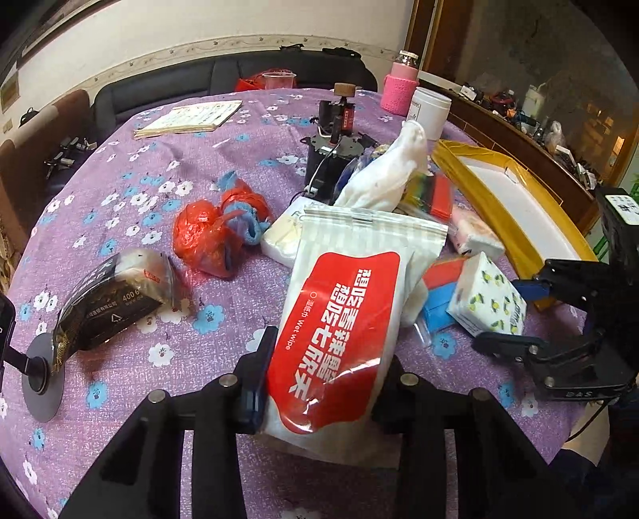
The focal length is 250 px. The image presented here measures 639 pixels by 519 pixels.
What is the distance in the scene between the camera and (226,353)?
14.0cm

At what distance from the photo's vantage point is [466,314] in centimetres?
14.6

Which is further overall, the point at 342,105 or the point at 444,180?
the point at 342,105

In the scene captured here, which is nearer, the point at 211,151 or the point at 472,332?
the point at 472,332

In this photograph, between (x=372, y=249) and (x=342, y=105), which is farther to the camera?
(x=342, y=105)

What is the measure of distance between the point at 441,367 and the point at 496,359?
0.197ft

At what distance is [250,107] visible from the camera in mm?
440

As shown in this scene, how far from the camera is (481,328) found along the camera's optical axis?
0.477 feet

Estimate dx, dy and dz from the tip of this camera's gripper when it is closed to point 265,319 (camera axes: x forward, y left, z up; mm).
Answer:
(28, 35, 1)

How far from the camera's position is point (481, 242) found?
0.196 metres

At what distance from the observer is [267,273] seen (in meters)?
0.182

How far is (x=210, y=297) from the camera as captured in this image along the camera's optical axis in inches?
6.40

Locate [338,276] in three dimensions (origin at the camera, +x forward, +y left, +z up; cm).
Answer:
(9.0, -0.7, -0.3)

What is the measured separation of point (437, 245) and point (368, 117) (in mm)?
486

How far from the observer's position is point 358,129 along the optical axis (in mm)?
387

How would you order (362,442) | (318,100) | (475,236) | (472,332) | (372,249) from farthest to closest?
(318,100) → (475,236) → (472,332) → (372,249) → (362,442)

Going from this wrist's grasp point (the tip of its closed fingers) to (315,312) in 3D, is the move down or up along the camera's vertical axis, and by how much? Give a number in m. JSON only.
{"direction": "up", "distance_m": 0.019}

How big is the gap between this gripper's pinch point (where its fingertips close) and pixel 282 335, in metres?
0.047

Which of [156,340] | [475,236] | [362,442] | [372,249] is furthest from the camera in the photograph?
[475,236]

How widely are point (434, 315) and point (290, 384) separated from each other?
0.401 ft

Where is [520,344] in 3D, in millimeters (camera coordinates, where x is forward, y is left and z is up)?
(115, -133, -50)

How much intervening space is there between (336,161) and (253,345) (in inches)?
6.86

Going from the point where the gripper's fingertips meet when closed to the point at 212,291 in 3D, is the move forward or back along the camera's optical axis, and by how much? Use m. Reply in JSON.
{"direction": "forward", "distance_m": 0.036}

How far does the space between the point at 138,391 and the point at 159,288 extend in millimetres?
71

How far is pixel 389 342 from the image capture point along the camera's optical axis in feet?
0.257

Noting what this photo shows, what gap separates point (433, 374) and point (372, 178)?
5.57 inches

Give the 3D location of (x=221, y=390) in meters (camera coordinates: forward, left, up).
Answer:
(0.070, 0.032, -0.041)
